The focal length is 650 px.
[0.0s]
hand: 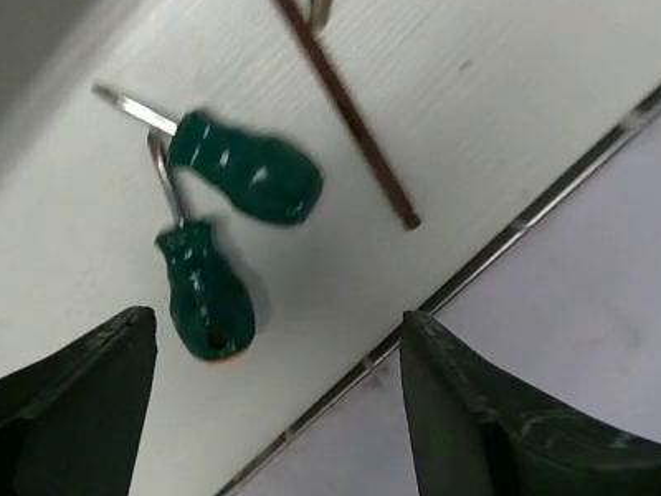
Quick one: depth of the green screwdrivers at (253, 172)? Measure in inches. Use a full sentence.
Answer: The photo places the green screwdrivers at (253, 172) at a depth of 9.8 inches.
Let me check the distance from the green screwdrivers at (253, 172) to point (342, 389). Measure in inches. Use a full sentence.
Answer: The distance separating the green screwdrivers at (253, 172) and point (342, 389) is roughly 4.9 inches.
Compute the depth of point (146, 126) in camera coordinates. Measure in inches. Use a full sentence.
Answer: The estimated depth of point (146, 126) from the camera is 10.4 inches.
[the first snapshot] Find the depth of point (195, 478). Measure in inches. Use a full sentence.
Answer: The camera sees point (195, 478) at a depth of 12.6 inches.
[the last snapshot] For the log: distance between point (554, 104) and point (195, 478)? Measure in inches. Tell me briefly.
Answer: Straight-line distance, point (554, 104) to point (195, 478): 9.6 inches.
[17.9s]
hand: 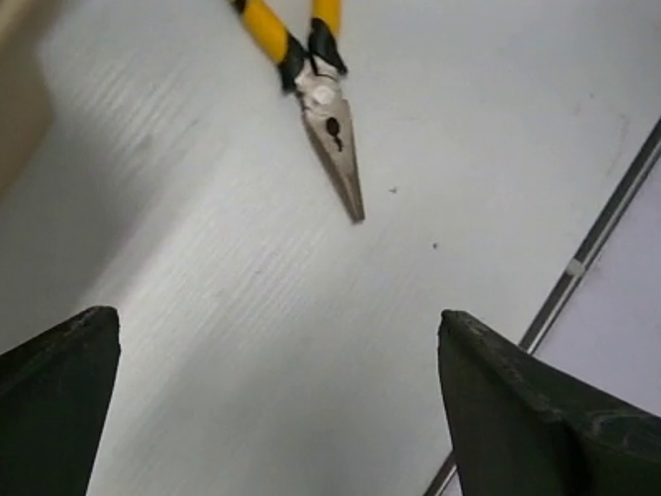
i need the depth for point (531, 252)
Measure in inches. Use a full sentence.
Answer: The z-distance from the camera to point (531, 252) is 13.5 inches.
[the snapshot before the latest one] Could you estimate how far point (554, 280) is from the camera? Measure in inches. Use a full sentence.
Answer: Relative to the camera, point (554, 280) sits at a depth of 12.1 inches.
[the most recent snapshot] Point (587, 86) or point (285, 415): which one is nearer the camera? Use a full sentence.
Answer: Between point (587, 86) and point (285, 415), the lens is nearest to point (285, 415).
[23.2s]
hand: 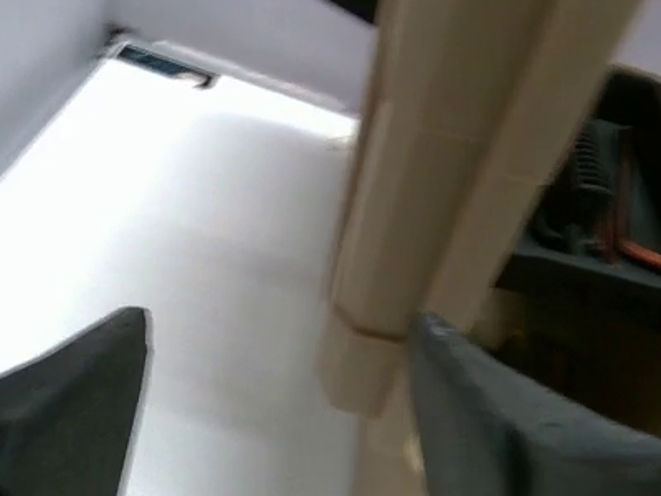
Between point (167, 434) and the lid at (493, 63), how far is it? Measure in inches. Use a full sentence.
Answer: The vector from the lid at (493, 63) to point (167, 434) has a length of 14.4 inches.
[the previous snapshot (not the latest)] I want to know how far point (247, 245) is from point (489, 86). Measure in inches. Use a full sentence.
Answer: As the crow flies, point (247, 245) to point (489, 86) is 5.9 inches.
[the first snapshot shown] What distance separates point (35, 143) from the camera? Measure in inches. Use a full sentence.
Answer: The distance from the camera to point (35, 143) is 10.2 inches.
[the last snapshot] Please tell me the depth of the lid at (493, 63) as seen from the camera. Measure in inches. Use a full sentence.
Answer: The lid at (493, 63) sits 5.7 inches from the camera.
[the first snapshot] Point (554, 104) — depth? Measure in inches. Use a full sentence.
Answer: The distance between the lens and point (554, 104) is 11.2 inches.
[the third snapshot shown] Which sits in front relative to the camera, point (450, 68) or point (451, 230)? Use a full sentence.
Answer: Of point (450, 68) and point (451, 230), the camera is closer to point (450, 68).
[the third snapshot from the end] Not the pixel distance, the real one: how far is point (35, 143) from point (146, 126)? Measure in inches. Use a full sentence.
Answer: From point (35, 143) to point (146, 126) it is 1.8 inches.
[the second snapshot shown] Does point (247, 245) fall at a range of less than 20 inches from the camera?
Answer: yes
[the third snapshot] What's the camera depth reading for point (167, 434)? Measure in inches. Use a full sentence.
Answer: The camera sees point (167, 434) at a depth of 17.2 inches.
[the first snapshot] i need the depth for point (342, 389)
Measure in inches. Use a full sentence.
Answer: Relative to the camera, point (342, 389) sits at a depth of 12.4 inches.
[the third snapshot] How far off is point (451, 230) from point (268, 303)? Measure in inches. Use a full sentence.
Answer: Going straight from point (268, 303) to point (451, 230) covers 14.2 inches.
